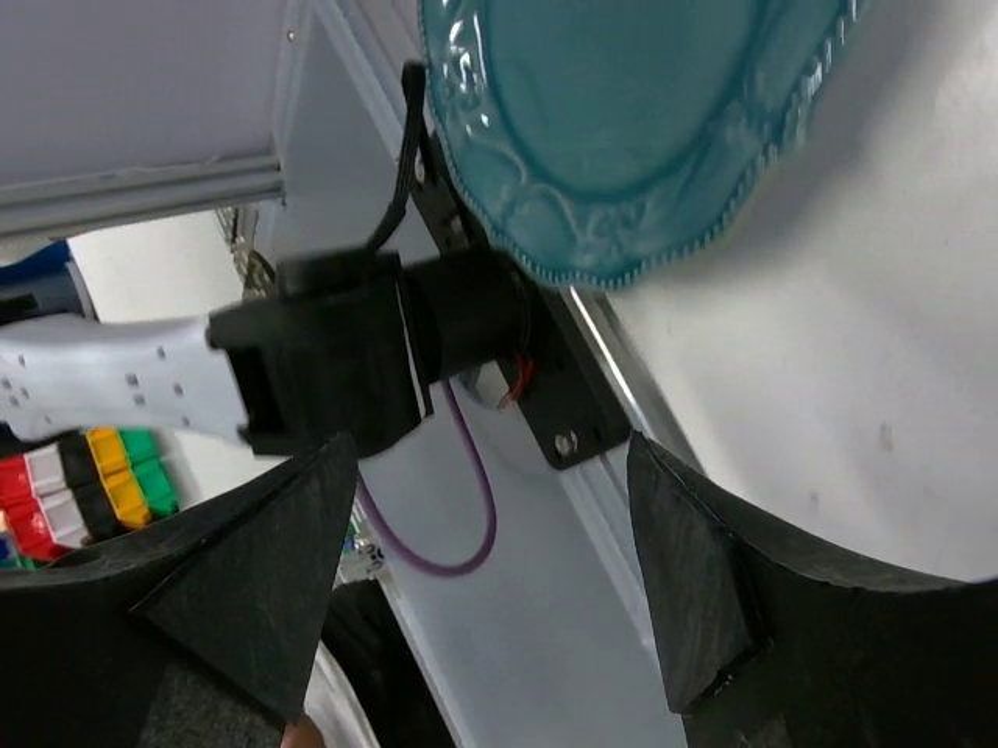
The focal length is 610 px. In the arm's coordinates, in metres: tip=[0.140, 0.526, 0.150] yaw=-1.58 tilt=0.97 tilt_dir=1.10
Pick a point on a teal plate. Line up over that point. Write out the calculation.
Teal plate: at (612, 128)
Spot straight below the gripper: (793, 314)
Offset right in the image ≈ -0.073 m
Offset up in the image ≈ 0.058 m
Image right, in the arm's axes = (cos(yaw), sin(yaw)) = (cos(-1.58), sin(-1.58)) = (-0.009, -1.000)
Image up, in the arm's axes = (-sin(yaw), cos(yaw)) = (1.000, -0.009)
Move = offset right × image right + offset up × image up = -0.073 × (-0.009, -1.000) + 0.058 × (1.000, -0.009) = (0.059, 0.072) m
Target = tip + move = (0.140, 0.526) + (0.059, 0.072) = (0.199, 0.598) m
Distance to move = √(0.059² + 0.072²) = 0.093 m
Already lined up (within 0.02 m)? 0.093 ≥ 0.02, so no
